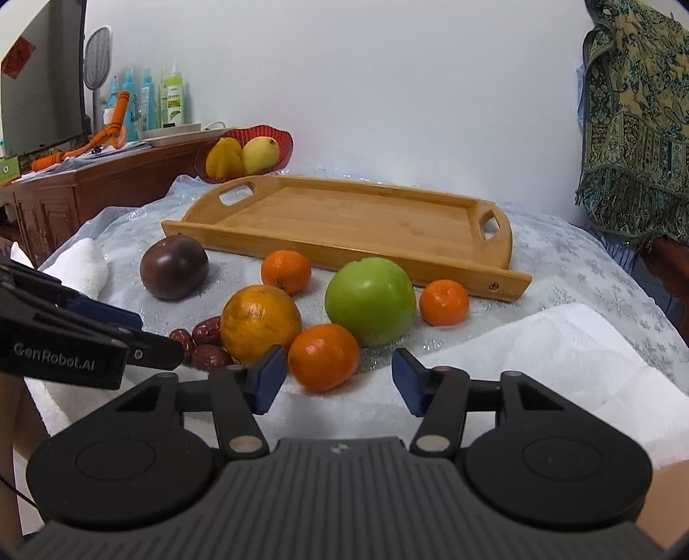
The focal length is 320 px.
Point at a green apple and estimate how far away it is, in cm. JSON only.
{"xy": [369, 298], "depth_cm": 18.7}
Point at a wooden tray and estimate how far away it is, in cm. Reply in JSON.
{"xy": [336, 222], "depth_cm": 37.5}
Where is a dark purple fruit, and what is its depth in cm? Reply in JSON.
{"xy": [173, 269], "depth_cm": 23.9}
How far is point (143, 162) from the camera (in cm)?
52.0
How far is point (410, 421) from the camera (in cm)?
15.5
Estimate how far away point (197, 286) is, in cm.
25.9
